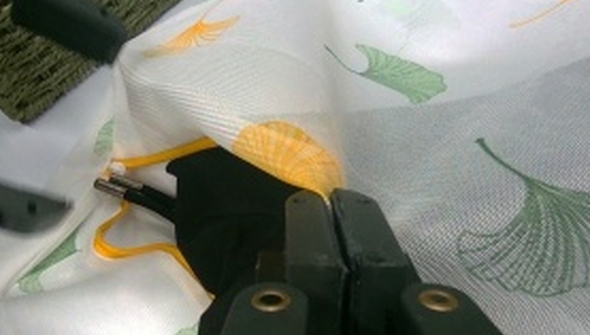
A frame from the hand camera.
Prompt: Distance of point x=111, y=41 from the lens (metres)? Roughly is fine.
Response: Estimated at 0.19 metres.

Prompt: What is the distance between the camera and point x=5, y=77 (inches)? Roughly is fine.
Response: It's 11 inches away.

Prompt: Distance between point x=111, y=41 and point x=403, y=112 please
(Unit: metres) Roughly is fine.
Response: That's roughly 0.15 metres.

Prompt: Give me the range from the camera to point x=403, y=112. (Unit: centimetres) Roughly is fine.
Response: Close to 26 centimetres.

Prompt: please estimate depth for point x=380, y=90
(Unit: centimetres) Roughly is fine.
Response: 27 centimetres.

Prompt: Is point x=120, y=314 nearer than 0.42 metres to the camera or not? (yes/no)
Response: Yes

